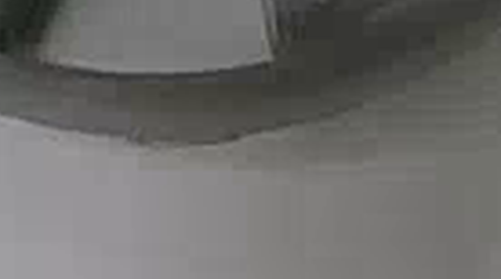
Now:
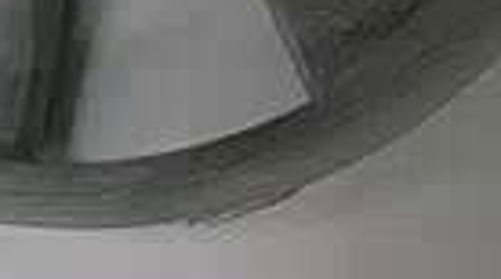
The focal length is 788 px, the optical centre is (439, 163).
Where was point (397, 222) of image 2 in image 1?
[322, 184]
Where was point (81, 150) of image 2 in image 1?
[51, 51]
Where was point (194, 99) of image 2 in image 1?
[166, 30]
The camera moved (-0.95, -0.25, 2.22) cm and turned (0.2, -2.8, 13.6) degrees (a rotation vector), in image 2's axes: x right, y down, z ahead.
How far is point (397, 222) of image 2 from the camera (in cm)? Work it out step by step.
Match in image 1: (322, 184)
Lens distortion: small
Corrected for the turn = (322, 184) rotated by (-0.2, 2.8, -13.6) degrees = (369, 209)
Shift in x = 369 − 397 = -28 px
Pixels from centre = 369 − 439 = -70 px
Depth = (focal length × move right − pixels from centre × move ahead) ÷ shift = (788 × (-0.95) − (-70) × 2.22) ÷ (-28) = (-748.6 − (-155.4)) ÷ (-28) = -593.2 ÷ (-28) = 21.2 cm
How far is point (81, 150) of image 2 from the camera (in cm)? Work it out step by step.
Match in image 1: (51, 51)
Lens distortion: small
Corrected for the turn = (51, 51) rotated by (-0.2, 2.8, -13.6) degrees = (83, 144)
Shift in y = 144 − 150 = -6 px, too small to triangulate
Estimated depth ≈ 22.6 cm
